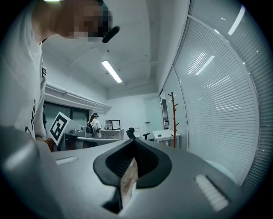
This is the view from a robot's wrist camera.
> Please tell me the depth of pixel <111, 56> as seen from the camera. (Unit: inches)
73.6 in
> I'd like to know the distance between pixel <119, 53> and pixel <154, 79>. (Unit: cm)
236.4 cm
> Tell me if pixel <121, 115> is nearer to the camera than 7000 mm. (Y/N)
Y
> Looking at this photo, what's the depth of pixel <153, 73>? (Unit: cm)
307.7 cm
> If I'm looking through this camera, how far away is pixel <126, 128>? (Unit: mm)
3313 mm
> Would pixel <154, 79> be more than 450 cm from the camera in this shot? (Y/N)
N
